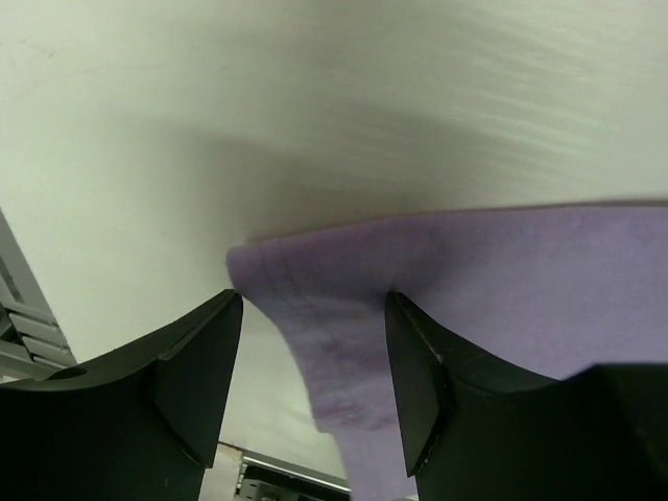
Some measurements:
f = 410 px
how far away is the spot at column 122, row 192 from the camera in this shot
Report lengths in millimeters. 148 mm
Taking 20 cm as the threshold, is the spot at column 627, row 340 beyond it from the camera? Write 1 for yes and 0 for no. 0
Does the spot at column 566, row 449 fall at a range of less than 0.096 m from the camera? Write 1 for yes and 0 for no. 1
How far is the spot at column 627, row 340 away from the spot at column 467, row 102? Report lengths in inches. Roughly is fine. 4 in
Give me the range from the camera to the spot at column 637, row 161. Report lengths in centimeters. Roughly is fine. 10 cm
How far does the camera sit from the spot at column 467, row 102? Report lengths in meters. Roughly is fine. 0.10 m
